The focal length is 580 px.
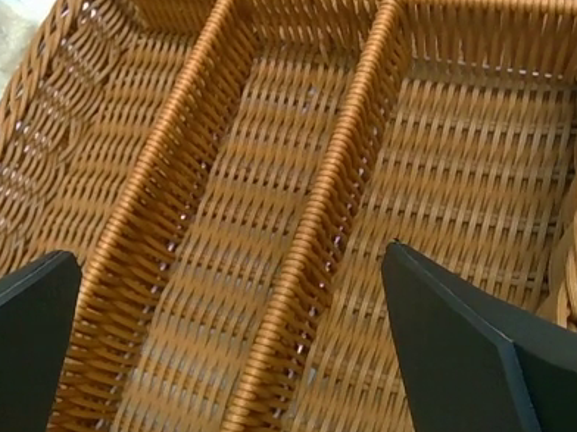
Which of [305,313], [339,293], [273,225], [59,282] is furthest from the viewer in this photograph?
[273,225]

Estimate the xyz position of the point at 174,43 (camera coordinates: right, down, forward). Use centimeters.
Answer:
(-7.1, -10.7, 34.9)

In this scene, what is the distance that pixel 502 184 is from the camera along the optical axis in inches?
10.41

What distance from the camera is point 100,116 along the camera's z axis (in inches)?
13.47

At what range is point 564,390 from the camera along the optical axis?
6.7 centimetres

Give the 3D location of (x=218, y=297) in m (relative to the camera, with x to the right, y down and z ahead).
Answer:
(-0.035, 0.040, 0.284)

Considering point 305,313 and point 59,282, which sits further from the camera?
point 305,313

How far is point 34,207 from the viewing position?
0.320 metres

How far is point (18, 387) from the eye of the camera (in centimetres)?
10.8

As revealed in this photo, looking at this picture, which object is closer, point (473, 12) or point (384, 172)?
point (473, 12)

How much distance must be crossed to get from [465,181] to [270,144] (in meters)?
0.100

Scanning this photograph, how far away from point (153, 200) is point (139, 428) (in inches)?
4.22

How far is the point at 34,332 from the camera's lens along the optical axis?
0.381 ft

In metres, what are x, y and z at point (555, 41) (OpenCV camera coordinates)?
(0.114, -0.075, 0.251)

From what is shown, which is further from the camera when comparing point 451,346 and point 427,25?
point 427,25

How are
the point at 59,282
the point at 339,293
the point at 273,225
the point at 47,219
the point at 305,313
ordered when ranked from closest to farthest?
the point at 59,282
the point at 305,313
the point at 339,293
the point at 273,225
the point at 47,219

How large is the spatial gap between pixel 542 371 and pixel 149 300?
23.3cm

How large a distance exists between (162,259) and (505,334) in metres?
0.218

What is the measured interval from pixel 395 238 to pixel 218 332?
94mm

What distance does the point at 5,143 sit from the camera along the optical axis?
0.294m

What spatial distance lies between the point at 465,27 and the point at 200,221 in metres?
0.158

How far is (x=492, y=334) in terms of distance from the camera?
90mm

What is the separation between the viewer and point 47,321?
0.124 m
